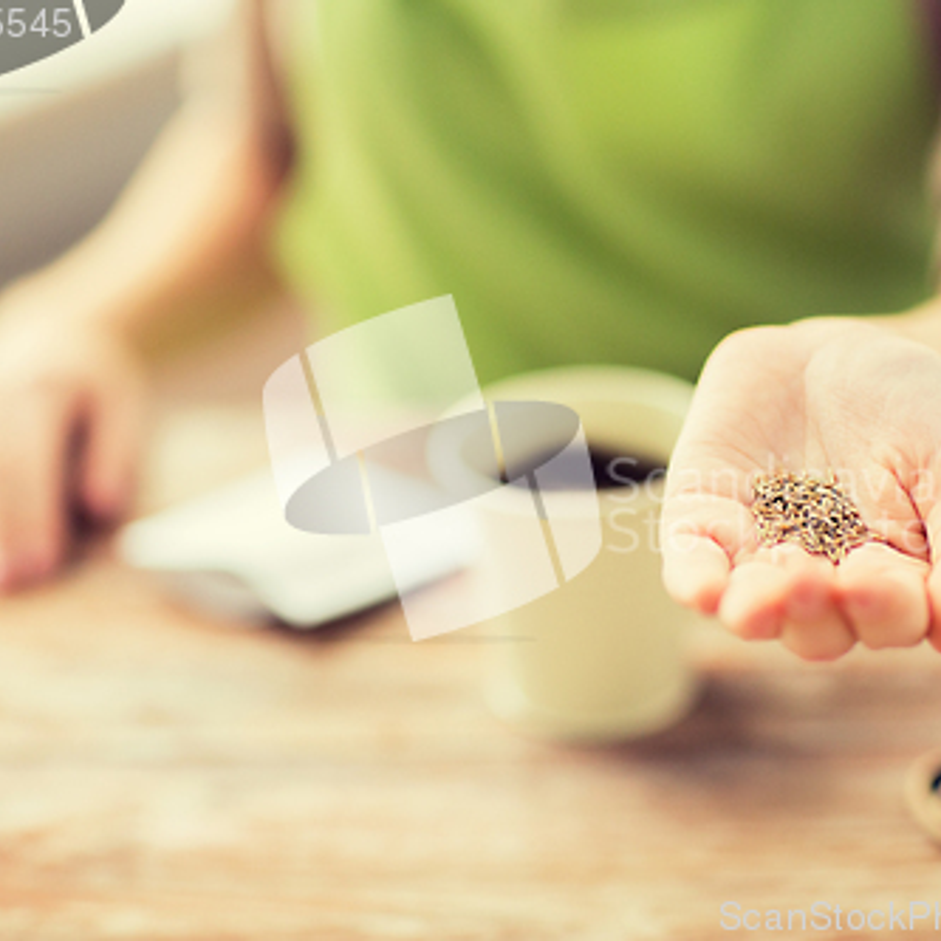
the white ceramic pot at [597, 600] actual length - 12.0 cm
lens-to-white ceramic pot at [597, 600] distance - 52.1 cm
